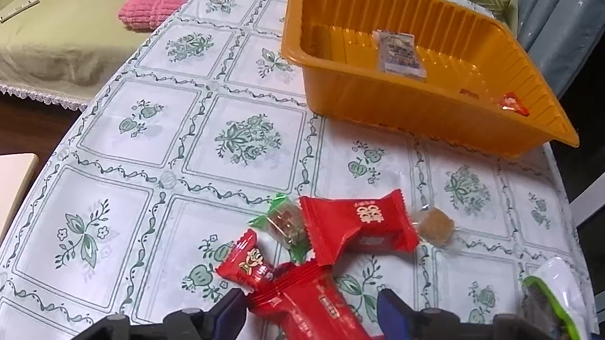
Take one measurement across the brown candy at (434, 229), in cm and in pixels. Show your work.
Actual span: about 2.9 cm
Edge pixels: (429, 206), (439, 247)
Span in the image = sqrt((439 - 429)^2 + (247 - 206)^2) = 42 px
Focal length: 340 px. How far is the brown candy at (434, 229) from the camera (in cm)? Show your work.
Distance = focal length * actual span / span in the image = 340 * 2.9 / 42 = 23.5 cm
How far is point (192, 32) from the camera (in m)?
0.298
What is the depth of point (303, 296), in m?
0.164
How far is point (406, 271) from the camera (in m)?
0.209
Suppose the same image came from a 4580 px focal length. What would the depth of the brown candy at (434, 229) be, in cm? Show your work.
Distance = focal length * actual span / span in the image = 4580 * 2.9 / 42 = 316.2 cm
